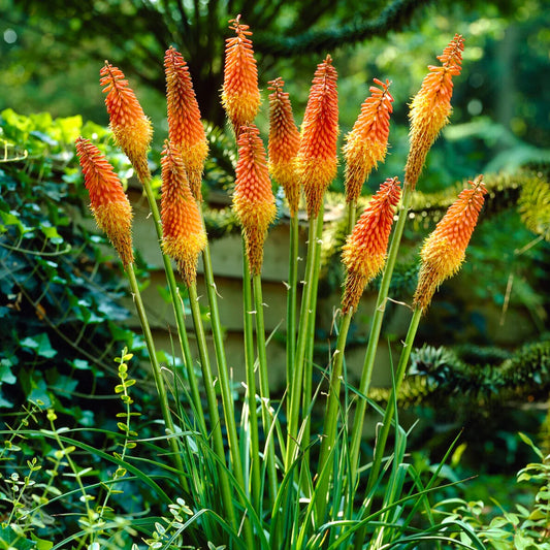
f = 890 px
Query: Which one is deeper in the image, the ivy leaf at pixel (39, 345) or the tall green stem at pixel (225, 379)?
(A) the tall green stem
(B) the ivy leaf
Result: (B) the ivy leaf
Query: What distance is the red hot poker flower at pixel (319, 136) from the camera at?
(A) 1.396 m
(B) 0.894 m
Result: (A) 1.396 m
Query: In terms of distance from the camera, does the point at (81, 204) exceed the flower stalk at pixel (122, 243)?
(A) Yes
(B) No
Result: (A) Yes
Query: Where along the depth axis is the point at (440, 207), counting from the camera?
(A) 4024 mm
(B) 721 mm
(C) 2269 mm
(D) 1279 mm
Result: (C) 2269 mm
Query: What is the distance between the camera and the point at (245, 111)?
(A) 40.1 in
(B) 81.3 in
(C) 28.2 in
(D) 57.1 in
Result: (D) 57.1 in
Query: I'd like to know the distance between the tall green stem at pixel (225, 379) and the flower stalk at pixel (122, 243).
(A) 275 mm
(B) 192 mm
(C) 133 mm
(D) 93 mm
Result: (A) 275 mm
